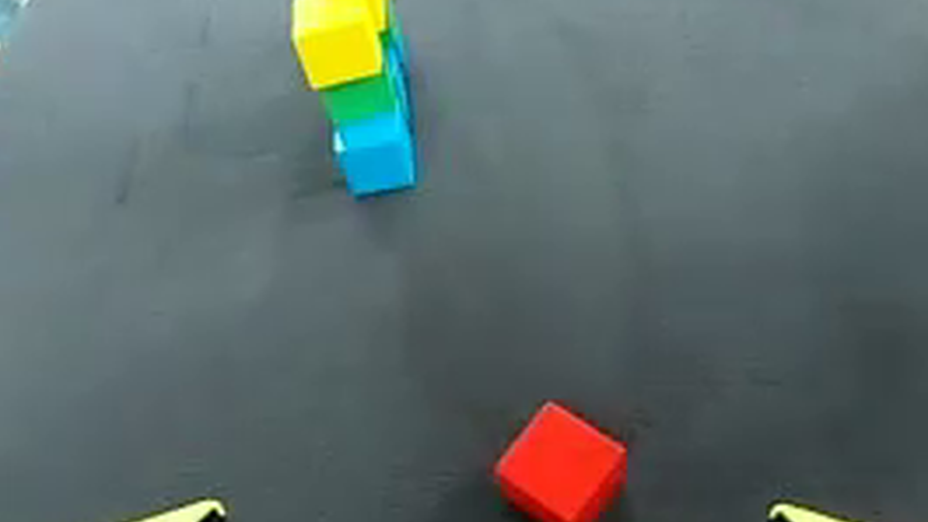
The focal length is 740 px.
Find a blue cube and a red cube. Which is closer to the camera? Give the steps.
Blue cube: pixel (376, 159), depth ≈ 32.5 cm
Red cube: pixel (565, 467), depth ≈ 22.4 cm
Depths: 22.4 < 32.5
Closer: red cube
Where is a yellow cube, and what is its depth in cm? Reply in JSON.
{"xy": [337, 40], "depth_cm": 28.3}
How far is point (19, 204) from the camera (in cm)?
38.1
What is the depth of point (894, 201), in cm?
29.6
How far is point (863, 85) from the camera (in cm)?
33.9
